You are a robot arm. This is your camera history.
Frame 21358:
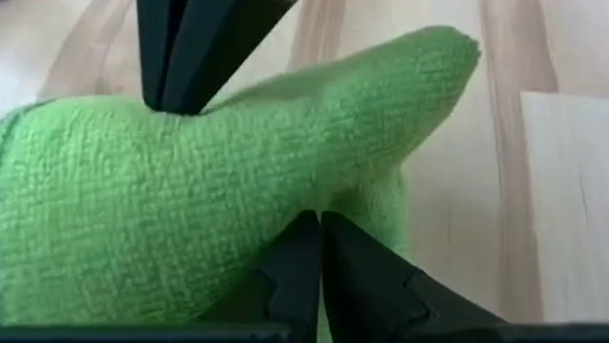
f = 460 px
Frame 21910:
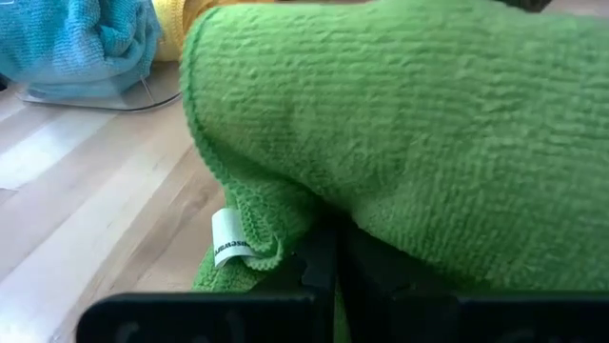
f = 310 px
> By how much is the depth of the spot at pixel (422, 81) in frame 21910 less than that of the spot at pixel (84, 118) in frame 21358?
20 mm.
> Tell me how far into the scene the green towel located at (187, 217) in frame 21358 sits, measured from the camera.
Around 82 mm.
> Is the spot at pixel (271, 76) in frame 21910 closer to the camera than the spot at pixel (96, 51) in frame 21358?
Yes.
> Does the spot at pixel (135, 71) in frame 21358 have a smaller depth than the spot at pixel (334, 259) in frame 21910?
No.
